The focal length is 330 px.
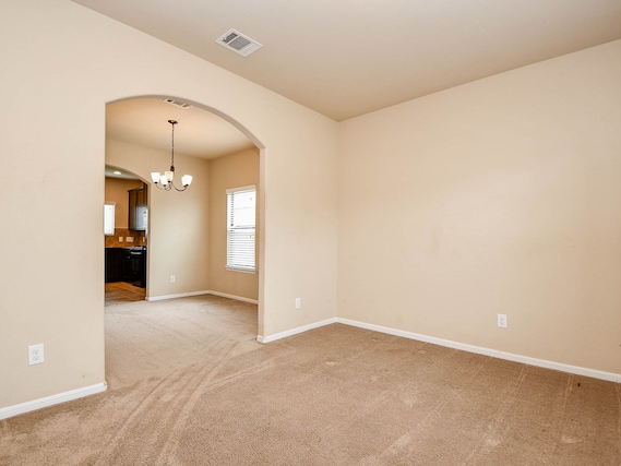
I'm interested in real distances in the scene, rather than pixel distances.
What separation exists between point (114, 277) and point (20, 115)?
23.8 ft

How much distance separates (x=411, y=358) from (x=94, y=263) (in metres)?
2.93

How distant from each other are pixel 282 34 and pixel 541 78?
246cm

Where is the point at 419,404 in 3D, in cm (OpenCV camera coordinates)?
(78, 122, 233)

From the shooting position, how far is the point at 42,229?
225cm

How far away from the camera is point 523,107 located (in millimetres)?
3171

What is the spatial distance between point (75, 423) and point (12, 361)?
1.96ft

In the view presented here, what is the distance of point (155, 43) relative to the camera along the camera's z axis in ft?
9.22

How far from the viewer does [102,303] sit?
98.1 inches

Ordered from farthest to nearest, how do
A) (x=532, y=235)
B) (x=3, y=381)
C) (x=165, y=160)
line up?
(x=165, y=160)
(x=532, y=235)
(x=3, y=381)

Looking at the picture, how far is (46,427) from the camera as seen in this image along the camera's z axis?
78.8 inches

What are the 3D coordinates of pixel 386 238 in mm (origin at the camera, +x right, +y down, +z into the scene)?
(979, 70, 4163)

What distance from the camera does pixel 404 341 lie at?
381 cm

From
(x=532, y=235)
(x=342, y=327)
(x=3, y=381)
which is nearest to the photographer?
(x=3, y=381)

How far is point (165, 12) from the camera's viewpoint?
2477mm

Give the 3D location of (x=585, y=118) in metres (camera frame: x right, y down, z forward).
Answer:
(2.43, -1.01, 2.86)

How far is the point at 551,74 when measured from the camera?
3027mm

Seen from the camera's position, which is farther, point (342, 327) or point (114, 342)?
point (342, 327)

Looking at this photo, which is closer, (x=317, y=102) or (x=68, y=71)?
(x=68, y=71)

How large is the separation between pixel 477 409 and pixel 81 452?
2.44 metres

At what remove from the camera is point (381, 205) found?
423 centimetres

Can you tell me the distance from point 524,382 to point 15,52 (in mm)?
4462
